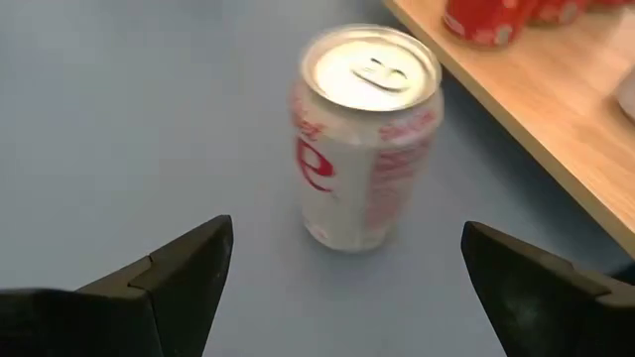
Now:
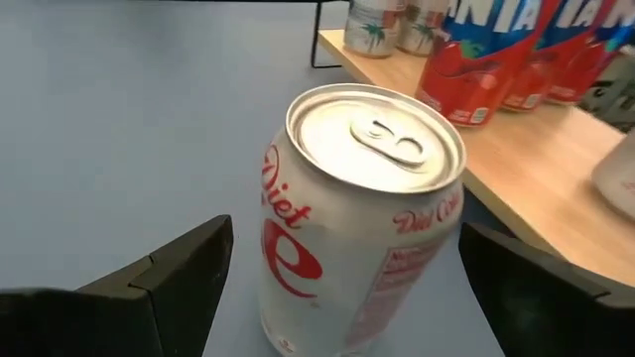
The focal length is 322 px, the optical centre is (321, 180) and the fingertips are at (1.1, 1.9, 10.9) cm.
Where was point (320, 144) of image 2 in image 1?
[329, 81]
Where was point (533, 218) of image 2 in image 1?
[542, 135]
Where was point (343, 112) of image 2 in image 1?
[349, 53]
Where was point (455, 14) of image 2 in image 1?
out of view
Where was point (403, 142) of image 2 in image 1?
[393, 73]
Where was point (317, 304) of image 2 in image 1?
[335, 196]
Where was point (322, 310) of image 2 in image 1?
[340, 201]
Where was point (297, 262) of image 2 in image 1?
[318, 165]
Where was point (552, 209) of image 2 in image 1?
[563, 126]
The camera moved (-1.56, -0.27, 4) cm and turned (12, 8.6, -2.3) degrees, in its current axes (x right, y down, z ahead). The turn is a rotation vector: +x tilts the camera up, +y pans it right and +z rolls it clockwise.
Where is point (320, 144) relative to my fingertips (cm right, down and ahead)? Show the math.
Same point in image 1: (329, 81)
Lens distortion: small
With the camera's turn undone = (329, 81) rotated by (-12, -8.6, 2.3) degrees = (283, 150)
Shift in x = 283 − 320 = -37 px
Pixels from centre = 283 − 321 = -38 px
Depth = (focal length × move right − pixels from centre × move ahead) / shift = (322 × (-1.56) − (-38) × 4) / (-37) = (-502.32 − (-152)) / (-37) = -350.32 / (-37) = 9.5 cm
Right of the camera = (x − centre x) × depth / focal length = (320 − 321) × 9.5 / 322 = 0.0 cm
Down from the camera = (y − centre y) × depth / focal length = (144 − 180) × 9.5 / 322 = -1.1 cm
Offset = (right, down, depth) − fingertips = (0.0, -1.1, 9.5) − (1.1, 1.9, 10.9) = (-1.1, -3.0, -1.4) cm
Between the fingers? no
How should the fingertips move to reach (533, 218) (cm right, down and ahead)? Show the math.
Same point in image 1: (542, 135)
Lens distortion: small
With the camera's turn undone = (542, 135) rotated by (-12, -8.6, 2.3) degrees = (476, 211)
Shift in x = 476 − 533 = -57 px
Pixels from centre = 476 − 321 = 155 px
Depth = (focal length × move right − pixels from centre × move ahead) / shift = (322 × (-1.56) − 155 × 4) / (-57) = (-502.32 − 620) / (-57) = -1122.32 / (-57) = 19.7 cm
Right of the camera ≈ 13.2 cm
Down from the camera ≈ 2.4 cm
Offset = (right, down, depth) − fingertips = (13.2, 2.4, 19.7) − (1.1, 1.9, 10.9) = (12.1, 0.5, 8.8) cm
Between the fingers? no
